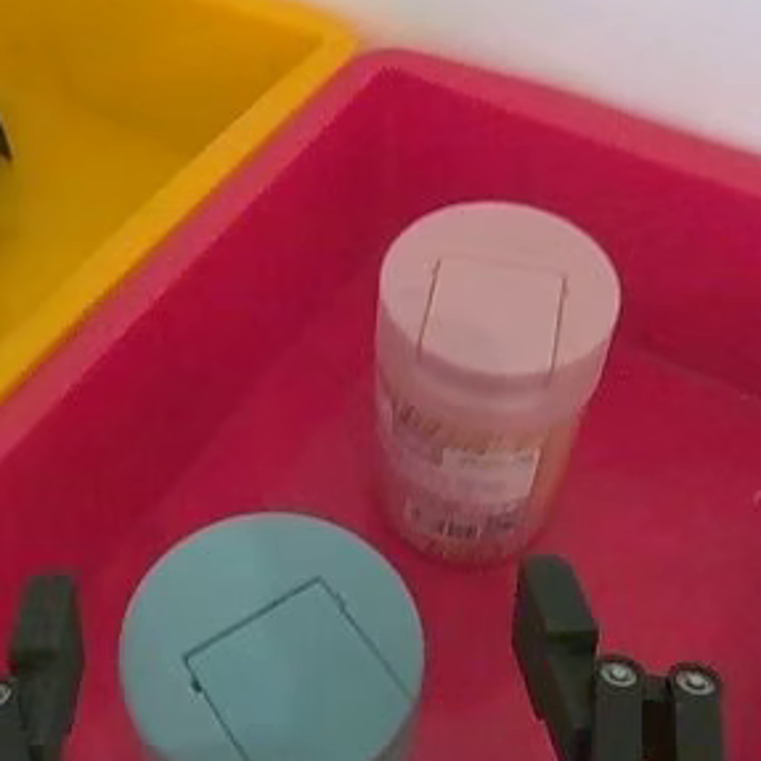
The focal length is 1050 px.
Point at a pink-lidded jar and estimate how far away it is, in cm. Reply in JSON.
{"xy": [491, 377], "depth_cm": 20.5}
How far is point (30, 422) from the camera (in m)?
0.216
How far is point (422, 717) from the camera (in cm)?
24.2
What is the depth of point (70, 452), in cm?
23.1
